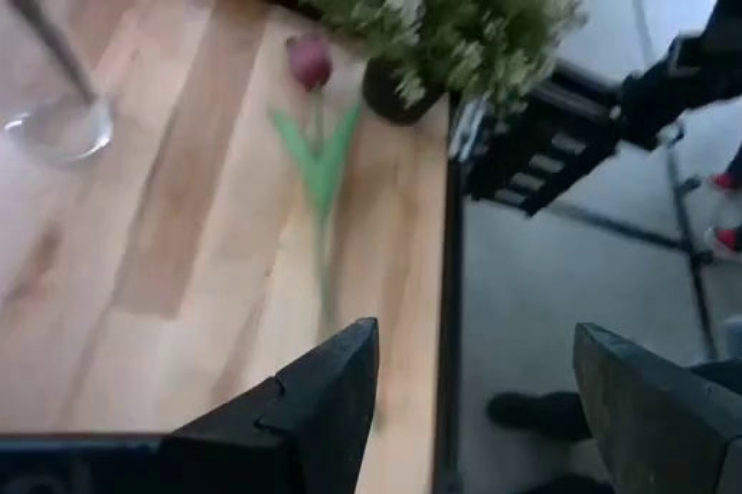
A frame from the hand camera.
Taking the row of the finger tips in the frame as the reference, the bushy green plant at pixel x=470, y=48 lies above it.
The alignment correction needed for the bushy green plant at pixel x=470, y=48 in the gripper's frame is 1 centimetre right and 8 centimetres up.
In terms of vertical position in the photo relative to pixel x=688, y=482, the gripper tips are further up.
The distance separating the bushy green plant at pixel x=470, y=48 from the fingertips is 24 centimetres.
